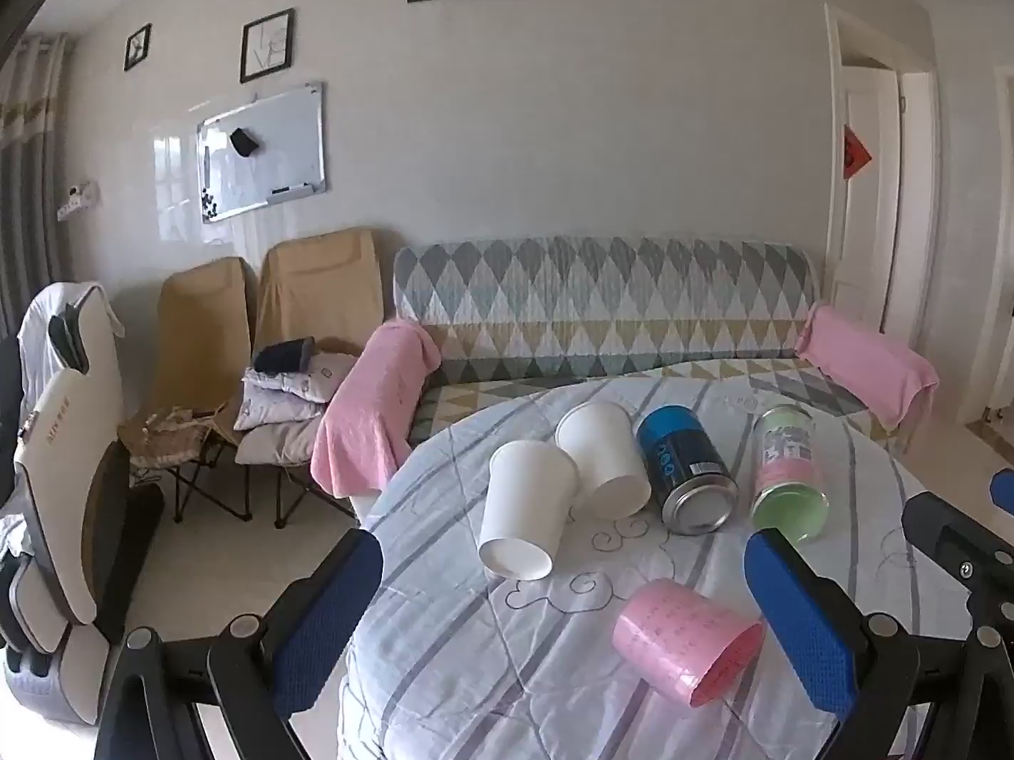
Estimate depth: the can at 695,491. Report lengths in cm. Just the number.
31.5
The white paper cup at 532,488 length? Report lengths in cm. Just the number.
10.5
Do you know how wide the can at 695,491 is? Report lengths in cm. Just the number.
6.0
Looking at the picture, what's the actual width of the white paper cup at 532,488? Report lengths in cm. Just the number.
5.9
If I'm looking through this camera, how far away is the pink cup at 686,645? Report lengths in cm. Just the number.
19.6
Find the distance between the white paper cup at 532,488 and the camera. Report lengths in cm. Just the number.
30.8
